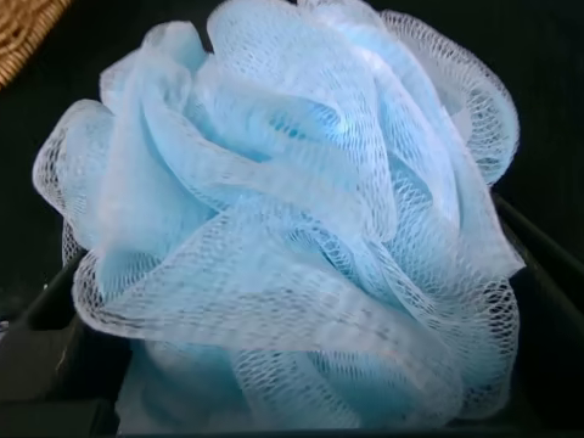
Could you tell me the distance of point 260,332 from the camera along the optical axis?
0.077 meters

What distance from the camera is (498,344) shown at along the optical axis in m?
0.080

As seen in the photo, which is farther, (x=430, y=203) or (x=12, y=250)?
(x=12, y=250)

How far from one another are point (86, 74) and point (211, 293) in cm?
15.7

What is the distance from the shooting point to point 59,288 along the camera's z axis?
8.2 cm

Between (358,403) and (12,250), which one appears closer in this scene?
(358,403)

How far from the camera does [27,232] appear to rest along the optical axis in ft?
0.523

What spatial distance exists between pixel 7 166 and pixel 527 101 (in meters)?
0.239

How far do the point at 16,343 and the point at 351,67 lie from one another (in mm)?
86

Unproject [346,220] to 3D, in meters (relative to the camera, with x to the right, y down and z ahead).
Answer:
(0.011, 0.000, 0.081)

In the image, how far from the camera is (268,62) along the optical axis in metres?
0.089

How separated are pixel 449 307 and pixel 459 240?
14 millimetres

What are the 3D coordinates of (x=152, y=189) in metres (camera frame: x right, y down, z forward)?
(-0.029, -0.006, 0.082)

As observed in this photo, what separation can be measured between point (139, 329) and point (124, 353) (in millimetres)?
16

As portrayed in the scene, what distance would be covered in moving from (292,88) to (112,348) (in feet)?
0.224

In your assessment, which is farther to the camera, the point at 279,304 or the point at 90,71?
the point at 90,71

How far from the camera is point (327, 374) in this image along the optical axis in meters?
0.079

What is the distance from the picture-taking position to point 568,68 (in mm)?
192

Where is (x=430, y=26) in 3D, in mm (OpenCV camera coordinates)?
(69, -96, 198)

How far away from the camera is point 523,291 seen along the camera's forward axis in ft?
0.282

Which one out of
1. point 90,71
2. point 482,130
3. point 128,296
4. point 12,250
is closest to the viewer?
point 128,296

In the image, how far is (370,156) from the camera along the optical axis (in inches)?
3.32

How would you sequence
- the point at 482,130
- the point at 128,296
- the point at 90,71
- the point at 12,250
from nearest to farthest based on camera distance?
the point at 128,296, the point at 482,130, the point at 12,250, the point at 90,71
